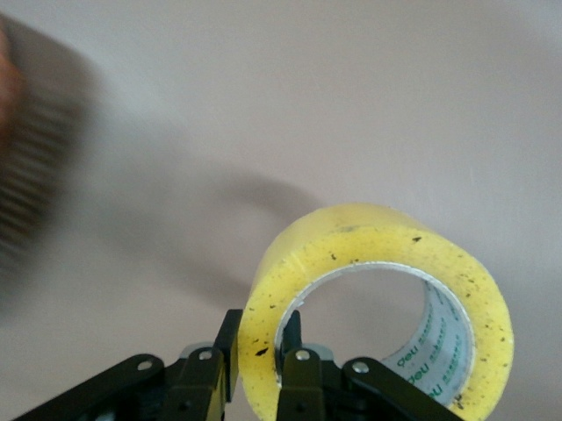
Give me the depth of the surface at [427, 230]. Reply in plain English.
The depth of the surface at [427, 230] is 13.1 cm.

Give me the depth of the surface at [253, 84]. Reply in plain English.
The depth of the surface at [253, 84] is 27.6 cm.

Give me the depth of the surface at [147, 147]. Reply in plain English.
The depth of the surface at [147, 147] is 28.0 cm.

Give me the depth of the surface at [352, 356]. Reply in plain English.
The depth of the surface at [352, 356] is 30.6 cm.

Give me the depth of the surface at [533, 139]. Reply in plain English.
The depth of the surface at [533, 139] is 28.6 cm.

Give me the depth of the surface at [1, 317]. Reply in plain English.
The depth of the surface at [1, 317] is 29.5 cm.

